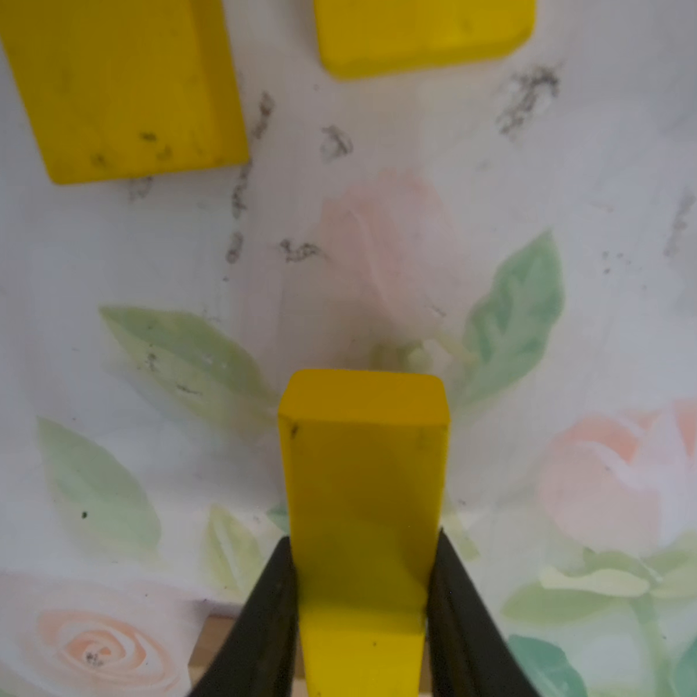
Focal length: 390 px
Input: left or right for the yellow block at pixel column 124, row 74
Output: Left
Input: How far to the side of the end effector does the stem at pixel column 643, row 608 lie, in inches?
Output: Right: 3.1 inches
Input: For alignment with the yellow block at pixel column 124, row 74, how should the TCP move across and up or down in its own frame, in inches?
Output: Left: 1.4 inches, up: 3.7 inches
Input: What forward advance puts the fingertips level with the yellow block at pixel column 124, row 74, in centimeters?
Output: About 0.5 centimeters
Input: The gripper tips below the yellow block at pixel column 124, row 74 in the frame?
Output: Yes
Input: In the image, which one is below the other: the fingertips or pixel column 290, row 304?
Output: The fingertips
